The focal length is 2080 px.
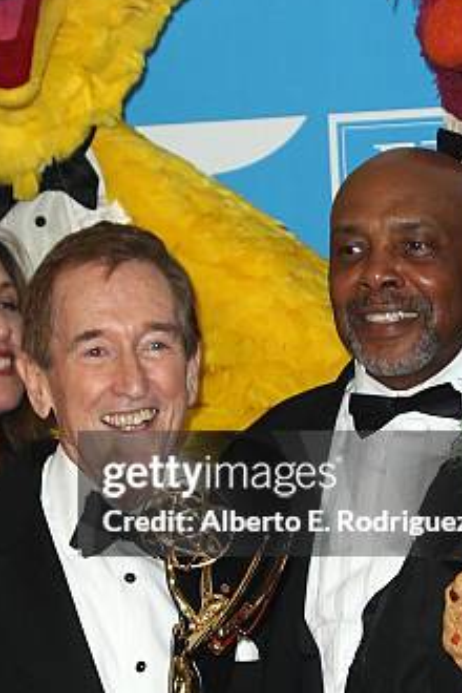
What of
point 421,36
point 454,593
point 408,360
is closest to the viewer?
point 454,593

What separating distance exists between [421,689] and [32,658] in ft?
1.39

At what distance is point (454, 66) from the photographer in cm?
293

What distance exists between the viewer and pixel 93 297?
2379 mm

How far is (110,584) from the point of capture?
233cm

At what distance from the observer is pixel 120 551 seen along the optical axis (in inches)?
92.0

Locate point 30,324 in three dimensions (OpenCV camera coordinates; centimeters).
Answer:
(-24, -3, 243)

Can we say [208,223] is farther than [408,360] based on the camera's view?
Yes

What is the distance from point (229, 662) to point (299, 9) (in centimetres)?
127

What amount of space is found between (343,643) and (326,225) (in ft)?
3.58

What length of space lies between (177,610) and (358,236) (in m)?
0.51

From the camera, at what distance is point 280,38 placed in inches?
128

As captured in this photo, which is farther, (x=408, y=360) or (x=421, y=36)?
(x=421, y=36)

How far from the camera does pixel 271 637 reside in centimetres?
237

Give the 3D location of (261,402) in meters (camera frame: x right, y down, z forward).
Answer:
(0.05, 0.08, 3.14)

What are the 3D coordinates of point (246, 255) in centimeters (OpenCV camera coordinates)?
(2, -14, 317)

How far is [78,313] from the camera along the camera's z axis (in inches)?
93.5

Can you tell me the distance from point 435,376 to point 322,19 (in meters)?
0.94

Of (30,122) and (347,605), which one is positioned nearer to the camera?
(347,605)

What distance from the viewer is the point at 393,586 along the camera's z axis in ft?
7.37

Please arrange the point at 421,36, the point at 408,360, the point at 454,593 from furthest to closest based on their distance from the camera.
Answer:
the point at 421,36 → the point at 408,360 → the point at 454,593

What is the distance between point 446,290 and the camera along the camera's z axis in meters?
2.45

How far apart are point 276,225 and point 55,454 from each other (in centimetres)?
90
